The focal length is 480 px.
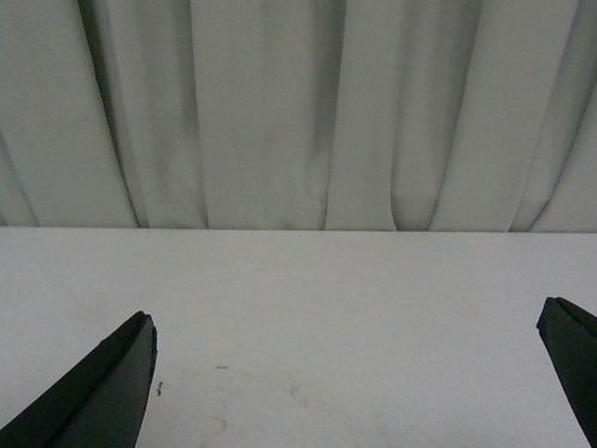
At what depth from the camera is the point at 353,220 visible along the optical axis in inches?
22.68

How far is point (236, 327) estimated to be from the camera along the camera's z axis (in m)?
0.46

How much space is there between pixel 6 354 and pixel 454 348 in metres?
0.41

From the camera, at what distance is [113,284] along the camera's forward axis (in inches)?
20.07

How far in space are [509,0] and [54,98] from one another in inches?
17.42

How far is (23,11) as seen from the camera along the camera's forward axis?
427 mm

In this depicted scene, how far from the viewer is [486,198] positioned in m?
0.54

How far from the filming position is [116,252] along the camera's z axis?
556mm

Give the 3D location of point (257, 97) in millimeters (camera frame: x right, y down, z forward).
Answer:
(-41, -125, 471)

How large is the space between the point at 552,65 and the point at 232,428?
0.42 meters

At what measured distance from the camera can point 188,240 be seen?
0.58 meters

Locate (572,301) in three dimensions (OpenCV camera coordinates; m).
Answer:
(0.277, 0.078, 0.491)

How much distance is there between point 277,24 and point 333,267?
0.26 metres

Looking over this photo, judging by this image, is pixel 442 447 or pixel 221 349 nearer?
pixel 442 447

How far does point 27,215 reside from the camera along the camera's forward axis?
0.59 metres

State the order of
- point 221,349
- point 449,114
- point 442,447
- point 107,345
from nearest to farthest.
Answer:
point 107,345, point 442,447, point 221,349, point 449,114

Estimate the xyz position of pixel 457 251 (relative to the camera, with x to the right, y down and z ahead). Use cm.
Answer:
(18.4, 3.2, 56.2)

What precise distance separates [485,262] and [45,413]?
533 mm

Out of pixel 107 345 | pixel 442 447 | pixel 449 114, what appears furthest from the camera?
pixel 449 114

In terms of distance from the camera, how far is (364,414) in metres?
0.38

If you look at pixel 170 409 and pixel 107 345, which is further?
pixel 170 409

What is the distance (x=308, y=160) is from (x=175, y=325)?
0.722 ft

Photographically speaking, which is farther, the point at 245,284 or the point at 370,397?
the point at 245,284
